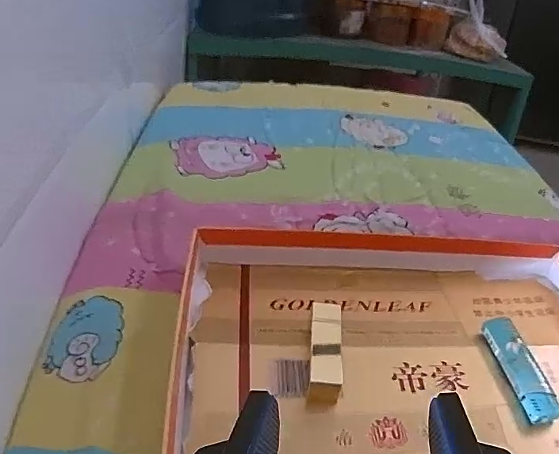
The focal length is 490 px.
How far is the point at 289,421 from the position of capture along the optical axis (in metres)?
0.249

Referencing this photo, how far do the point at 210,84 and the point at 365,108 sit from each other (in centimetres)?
24.8

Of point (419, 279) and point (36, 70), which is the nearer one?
point (36, 70)

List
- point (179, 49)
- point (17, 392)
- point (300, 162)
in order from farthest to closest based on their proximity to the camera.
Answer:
point (179, 49), point (300, 162), point (17, 392)

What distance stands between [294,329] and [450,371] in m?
0.103

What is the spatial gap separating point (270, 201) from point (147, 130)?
0.225 metres

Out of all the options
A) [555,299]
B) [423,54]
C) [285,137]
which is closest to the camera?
[555,299]

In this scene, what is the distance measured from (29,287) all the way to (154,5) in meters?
0.475

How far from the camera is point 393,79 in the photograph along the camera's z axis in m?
1.690

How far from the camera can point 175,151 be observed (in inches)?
20.79

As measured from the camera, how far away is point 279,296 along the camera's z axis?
13.23 inches

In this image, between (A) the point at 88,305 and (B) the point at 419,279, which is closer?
(A) the point at 88,305

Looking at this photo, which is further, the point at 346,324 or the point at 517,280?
the point at 517,280

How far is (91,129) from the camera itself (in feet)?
1.332

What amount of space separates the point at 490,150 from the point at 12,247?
58.1 centimetres

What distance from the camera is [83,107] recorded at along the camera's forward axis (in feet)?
1.256

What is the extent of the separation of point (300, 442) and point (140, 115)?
1.584 feet

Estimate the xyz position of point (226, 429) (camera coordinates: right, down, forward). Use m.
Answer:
(-0.031, 0.106, 0.242)

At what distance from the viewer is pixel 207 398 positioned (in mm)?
257

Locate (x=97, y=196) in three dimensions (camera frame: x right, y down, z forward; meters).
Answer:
(-0.169, -0.031, 0.429)

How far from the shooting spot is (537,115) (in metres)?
2.033

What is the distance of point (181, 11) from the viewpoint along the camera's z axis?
865 millimetres

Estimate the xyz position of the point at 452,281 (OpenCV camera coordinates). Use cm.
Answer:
(13.5, 4.2, 36.6)
